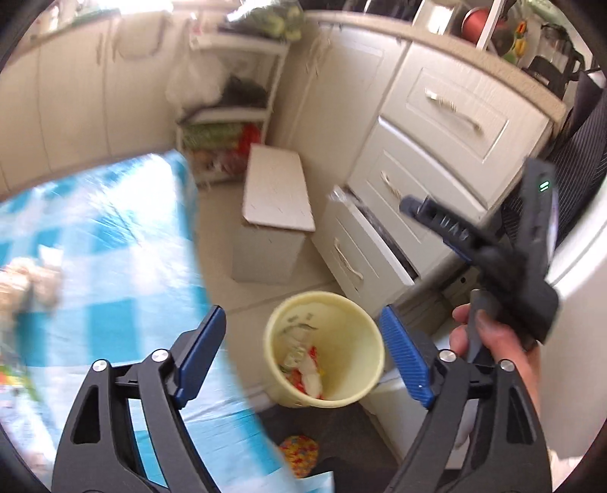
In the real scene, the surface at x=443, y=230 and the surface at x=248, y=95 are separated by thirty-five inches, point to point.
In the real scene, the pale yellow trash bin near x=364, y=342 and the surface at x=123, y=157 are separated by forty-seven inches, point to point.
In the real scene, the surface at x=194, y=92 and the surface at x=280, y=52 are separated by thirteen inches, point to point.
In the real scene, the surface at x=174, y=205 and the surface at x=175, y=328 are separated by six inches, point to point.
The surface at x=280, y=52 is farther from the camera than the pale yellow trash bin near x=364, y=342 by six inches.
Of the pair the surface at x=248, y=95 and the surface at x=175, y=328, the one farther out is the surface at x=248, y=95.
